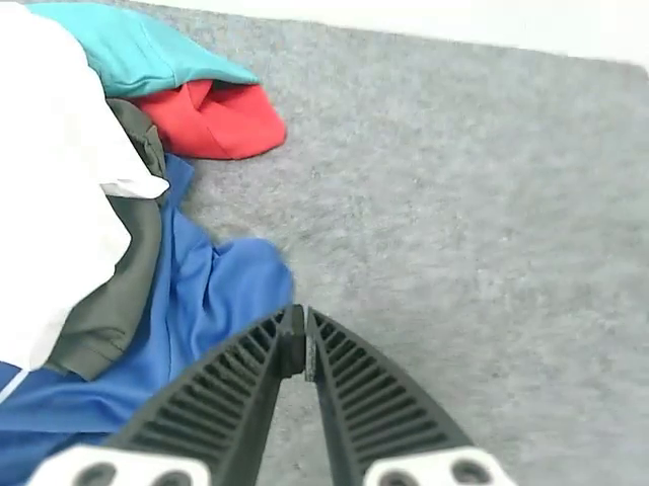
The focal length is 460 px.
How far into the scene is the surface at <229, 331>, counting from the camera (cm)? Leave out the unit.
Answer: 24.5
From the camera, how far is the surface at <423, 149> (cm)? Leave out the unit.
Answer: 36.9
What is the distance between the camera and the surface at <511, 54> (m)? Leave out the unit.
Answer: 0.465
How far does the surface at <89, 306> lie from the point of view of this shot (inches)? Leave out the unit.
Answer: 8.5
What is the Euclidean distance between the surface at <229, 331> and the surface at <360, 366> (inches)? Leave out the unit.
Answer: 6.0
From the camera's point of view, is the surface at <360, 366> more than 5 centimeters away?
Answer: Yes
